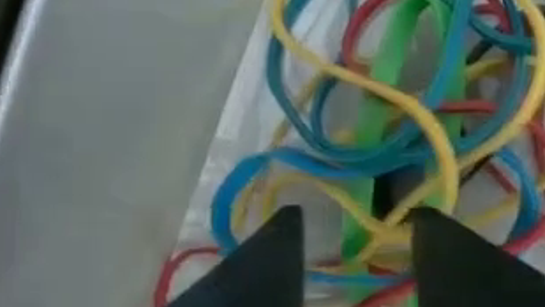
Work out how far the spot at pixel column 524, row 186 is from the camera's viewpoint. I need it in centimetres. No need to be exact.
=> The depth is 13 cm.
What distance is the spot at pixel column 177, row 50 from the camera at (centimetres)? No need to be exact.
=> Approximately 12 cm.
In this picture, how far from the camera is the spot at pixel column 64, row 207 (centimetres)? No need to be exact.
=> Somewhere near 10 cm.
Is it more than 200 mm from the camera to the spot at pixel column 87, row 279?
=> No.
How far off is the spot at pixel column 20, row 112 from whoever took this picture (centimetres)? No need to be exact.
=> 8 cm from the camera.
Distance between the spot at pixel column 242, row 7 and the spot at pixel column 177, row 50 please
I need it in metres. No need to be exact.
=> Approximately 0.03 m.
